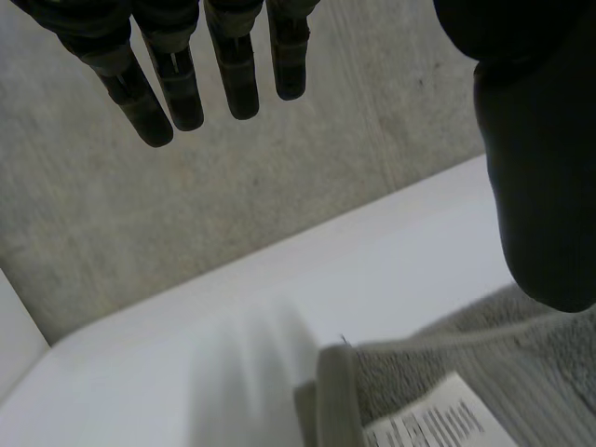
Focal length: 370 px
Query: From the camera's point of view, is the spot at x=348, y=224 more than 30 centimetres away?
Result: Yes.
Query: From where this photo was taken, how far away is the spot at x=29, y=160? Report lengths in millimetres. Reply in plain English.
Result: The estimated depth of the spot at x=29, y=160 from the camera is 478 millimetres.
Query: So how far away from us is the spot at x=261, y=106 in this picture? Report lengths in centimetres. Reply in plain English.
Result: In this image, the depth of the spot at x=261, y=106 is roughly 53.6 centimetres.
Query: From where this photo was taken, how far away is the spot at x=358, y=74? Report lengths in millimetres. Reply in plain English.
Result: The spot at x=358, y=74 is at a depth of 562 millimetres.
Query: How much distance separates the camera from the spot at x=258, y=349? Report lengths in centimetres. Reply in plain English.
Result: Relative to the camera, the spot at x=258, y=349 sits at a depth of 30.4 centimetres.
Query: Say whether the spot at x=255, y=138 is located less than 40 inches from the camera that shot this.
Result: Yes.
